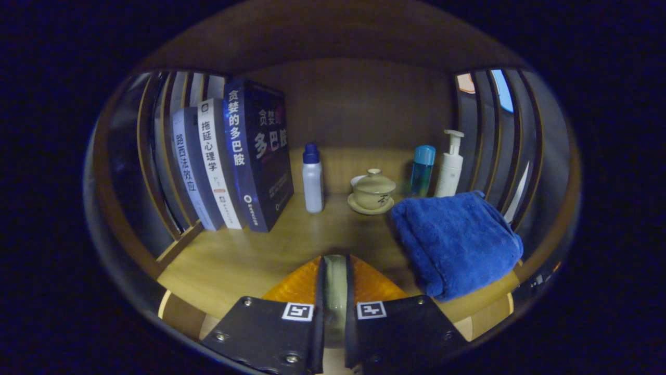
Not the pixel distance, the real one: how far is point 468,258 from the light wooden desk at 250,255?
Approximately 271 mm

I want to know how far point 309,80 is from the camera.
Approximately 280 mm

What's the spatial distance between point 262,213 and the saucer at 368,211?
Approximately 176 mm

